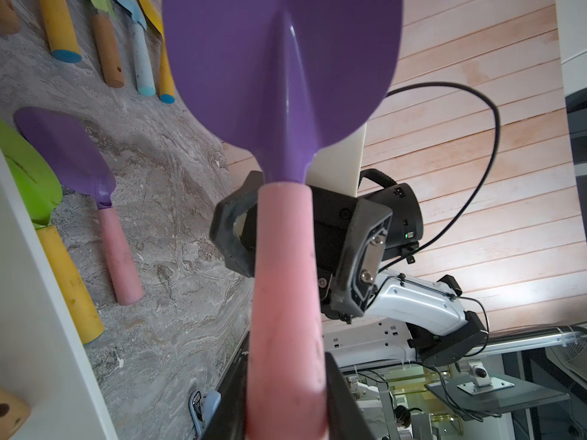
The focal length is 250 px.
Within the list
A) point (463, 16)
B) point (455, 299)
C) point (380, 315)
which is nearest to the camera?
point (380, 315)

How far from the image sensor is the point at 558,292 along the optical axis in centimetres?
68.4

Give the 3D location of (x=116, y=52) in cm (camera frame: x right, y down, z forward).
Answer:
(-23.3, -20.6, 32.3)

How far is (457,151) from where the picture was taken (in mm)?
684

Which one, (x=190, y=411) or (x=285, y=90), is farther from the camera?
(x=190, y=411)

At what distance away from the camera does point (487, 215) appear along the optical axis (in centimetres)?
69.3

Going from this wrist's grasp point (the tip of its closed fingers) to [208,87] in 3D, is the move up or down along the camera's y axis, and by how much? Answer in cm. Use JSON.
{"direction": "up", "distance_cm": 9.5}

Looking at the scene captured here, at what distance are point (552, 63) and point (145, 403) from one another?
103.4 cm

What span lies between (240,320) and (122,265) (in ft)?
1.150

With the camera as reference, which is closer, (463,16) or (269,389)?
(269,389)

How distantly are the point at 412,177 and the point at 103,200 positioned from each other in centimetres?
71.2

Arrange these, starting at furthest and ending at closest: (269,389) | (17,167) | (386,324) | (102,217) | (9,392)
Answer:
(386,324) > (102,217) > (17,167) > (9,392) > (269,389)

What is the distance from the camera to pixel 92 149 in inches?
10.26

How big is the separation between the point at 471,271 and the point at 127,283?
83.7 cm

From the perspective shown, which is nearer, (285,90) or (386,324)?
(285,90)

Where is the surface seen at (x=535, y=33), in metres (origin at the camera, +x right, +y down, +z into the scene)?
(0.589, -0.423, 0.619)

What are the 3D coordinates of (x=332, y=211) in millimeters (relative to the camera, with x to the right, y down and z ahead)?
(26, -5, 165)

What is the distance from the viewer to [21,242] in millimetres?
142

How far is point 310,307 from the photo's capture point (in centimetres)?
7.5

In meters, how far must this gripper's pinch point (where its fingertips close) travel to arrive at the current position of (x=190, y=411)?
0.345

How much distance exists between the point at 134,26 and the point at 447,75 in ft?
2.341

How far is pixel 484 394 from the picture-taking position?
629 mm

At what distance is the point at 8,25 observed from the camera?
0.689 feet

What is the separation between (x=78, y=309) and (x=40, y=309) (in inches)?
2.38

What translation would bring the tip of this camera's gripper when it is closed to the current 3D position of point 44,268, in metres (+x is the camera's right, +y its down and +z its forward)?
(-0.151, -0.025, 0.053)

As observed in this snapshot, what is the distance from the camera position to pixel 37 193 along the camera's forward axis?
193mm

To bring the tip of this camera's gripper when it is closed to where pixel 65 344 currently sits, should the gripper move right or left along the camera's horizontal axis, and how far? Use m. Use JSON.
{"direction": "left", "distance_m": 0.143}
